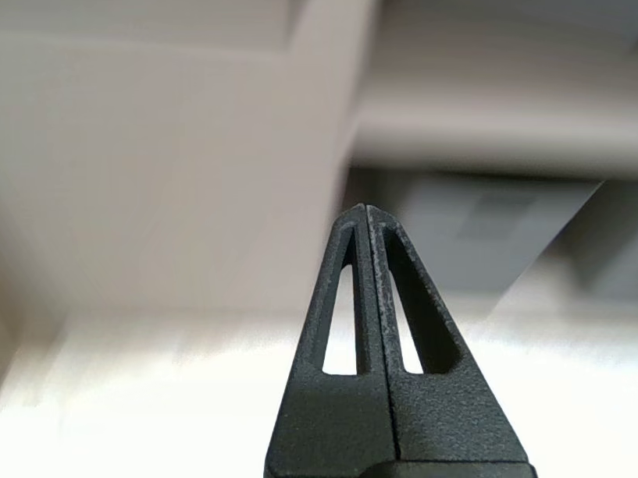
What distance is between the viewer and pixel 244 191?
2.027 feet

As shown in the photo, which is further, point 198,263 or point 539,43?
point 198,263

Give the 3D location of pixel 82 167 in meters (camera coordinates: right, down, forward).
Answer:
(-0.280, -0.085, 0.600)

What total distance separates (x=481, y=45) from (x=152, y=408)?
65.8 cm

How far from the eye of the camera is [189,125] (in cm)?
53.2

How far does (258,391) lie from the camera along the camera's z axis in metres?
0.762

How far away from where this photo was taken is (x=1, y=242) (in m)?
0.660

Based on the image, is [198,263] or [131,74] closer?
[131,74]

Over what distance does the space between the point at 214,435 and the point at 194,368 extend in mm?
107

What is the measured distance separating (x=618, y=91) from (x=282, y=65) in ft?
1.189

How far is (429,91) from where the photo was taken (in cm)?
50.9

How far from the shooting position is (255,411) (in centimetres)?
75.0

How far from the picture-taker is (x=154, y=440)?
72.2cm

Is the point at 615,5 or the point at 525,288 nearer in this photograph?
the point at 615,5

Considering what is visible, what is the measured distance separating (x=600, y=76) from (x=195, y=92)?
17.00 inches

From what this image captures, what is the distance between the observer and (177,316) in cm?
81.3

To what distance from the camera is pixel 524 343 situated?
83.7cm

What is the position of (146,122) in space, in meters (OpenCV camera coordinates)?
(-0.181, -0.122, 0.533)

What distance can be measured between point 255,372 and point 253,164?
353 millimetres

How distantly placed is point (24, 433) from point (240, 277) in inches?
14.47

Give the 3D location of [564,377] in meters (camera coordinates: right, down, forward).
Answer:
(0.400, 0.226, 0.813)
